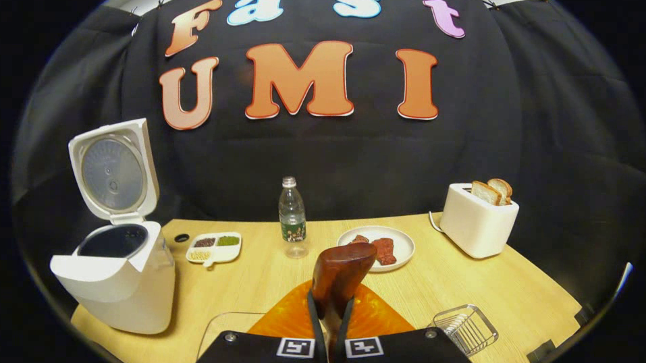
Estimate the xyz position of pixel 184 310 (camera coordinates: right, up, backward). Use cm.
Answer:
(-28.4, -29.4, -29.3)

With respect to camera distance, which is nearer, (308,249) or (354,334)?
(354,334)

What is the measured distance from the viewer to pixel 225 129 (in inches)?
27.74

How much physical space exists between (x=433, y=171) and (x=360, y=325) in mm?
778

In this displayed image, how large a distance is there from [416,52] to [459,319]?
892 millimetres

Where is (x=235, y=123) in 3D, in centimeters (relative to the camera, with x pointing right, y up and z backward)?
(-31.2, 23.6, -69.7)

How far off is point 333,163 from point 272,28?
627 mm

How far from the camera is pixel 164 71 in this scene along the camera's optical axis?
0.616m

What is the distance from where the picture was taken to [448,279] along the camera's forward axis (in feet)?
1.198

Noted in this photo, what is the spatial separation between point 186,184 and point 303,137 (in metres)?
0.545

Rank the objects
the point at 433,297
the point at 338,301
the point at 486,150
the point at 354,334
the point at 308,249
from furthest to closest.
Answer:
the point at 486,150, the point at 308,249, the point at 433,297, the point at 338,301, the point at 354,334

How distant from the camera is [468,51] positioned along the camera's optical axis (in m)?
0.578

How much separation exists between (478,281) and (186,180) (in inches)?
41.04

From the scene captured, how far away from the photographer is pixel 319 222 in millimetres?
740

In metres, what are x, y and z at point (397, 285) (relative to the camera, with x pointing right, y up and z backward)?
(0.156, -0.245, -0.383)

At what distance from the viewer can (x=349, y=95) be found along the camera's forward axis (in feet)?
2.176

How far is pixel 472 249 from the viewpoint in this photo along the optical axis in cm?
40.8

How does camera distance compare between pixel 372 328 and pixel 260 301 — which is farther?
pixel 260 301

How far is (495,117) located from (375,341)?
99.7cm

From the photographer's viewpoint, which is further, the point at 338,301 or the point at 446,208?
the point at 446,208

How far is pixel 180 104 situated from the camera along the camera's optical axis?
67.0cm

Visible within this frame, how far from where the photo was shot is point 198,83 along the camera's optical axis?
0.640 meters

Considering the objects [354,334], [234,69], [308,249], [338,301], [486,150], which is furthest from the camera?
[486,150]
